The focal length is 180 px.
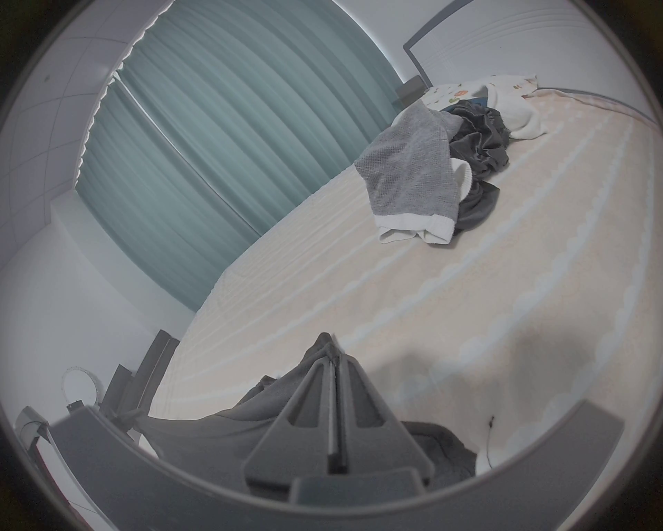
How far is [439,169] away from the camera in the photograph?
7.03 inches

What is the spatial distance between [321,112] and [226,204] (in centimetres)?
104.7

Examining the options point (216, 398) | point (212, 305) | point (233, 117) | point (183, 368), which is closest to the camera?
point (216, 398)

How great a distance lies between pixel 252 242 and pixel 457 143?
1.643 meters

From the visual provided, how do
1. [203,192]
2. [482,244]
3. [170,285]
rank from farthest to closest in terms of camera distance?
[170,285], [203,192], [482,244]

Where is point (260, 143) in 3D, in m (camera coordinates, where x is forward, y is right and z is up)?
(1.123, -0.528, 0.901)

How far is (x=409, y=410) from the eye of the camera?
0.108 m

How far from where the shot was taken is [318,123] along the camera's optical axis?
43.61 inches

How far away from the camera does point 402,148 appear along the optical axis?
23.9 cm

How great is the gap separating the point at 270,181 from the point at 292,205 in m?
0.266

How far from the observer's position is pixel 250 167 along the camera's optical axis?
1208 mm

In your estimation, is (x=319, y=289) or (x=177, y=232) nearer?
(x=319, y=289)

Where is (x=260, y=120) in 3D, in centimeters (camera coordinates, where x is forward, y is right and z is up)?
(103.1, -51.6, 105.0)

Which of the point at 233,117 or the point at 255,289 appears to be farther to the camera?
the point at 233,117

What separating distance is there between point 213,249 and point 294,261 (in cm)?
151.0

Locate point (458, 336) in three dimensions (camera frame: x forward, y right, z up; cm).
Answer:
(12.3, 10.6, -5.9)

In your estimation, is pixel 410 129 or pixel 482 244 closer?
pixel 482 244

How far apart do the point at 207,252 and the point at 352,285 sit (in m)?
1.817

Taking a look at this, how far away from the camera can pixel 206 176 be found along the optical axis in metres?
1.178

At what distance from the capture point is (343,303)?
23.9 cm

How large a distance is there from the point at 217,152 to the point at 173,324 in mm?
2035

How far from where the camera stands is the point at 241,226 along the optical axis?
146.4 centimetres

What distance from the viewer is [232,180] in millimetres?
1238
